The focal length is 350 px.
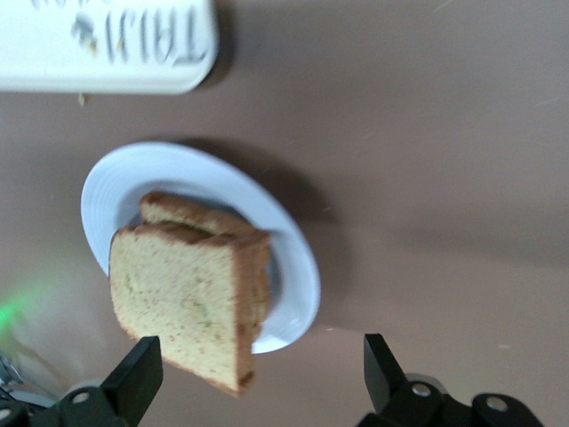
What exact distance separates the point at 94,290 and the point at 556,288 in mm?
478

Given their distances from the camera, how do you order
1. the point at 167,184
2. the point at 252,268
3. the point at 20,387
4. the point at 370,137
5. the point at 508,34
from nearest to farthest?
the point at 508,34
the point at 370,137
the point at 252,268
the point at 167,184
the point at 20,387

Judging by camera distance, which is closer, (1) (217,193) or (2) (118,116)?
(1) (217,193)

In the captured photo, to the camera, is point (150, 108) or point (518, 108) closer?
point (518, 108)

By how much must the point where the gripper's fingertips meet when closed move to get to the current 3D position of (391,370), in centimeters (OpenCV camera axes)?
(4.7, -0.7, -4.7)

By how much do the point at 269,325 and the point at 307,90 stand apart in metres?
0.201

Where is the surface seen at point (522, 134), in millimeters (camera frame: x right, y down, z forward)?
(133, -45, 192)

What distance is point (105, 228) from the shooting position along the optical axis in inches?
12.19

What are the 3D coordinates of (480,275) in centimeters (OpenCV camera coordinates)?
(14.0, 4.4, 24.7)

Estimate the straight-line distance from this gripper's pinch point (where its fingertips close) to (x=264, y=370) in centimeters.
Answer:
27.3

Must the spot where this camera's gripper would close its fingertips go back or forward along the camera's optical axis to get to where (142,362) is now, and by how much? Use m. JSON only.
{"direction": "back", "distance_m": 0.035}

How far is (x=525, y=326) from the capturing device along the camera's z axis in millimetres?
258

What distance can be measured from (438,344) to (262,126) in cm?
23.5

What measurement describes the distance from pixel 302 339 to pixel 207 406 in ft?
0.850

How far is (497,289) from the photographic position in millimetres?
249

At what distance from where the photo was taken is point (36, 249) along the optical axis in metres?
0.429

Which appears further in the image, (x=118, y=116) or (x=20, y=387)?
(x=20, y=387)

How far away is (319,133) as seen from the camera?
0.230m

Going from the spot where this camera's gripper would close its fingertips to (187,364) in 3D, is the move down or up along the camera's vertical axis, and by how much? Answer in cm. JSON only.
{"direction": "down", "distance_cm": 5.6}

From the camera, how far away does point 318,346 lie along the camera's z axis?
0.350 m

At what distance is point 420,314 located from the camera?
28.5 cm

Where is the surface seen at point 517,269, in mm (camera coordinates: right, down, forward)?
(160, 37, 235)

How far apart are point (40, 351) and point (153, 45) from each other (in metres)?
0.639

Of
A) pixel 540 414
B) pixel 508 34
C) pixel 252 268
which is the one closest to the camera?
pixel 508 34

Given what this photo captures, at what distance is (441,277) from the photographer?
10.19 inches

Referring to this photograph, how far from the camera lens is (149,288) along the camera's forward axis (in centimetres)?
27.0

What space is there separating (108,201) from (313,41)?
0.685ft
